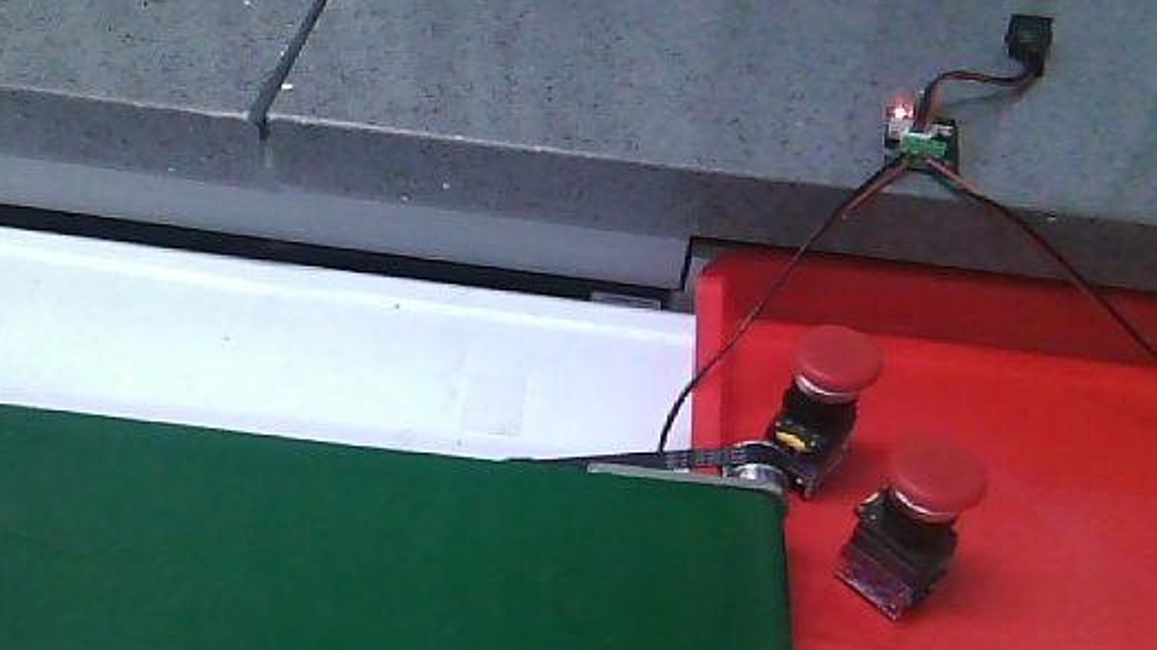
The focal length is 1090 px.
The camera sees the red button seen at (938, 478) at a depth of 17 inches.
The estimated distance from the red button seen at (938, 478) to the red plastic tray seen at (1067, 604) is 4 inches.
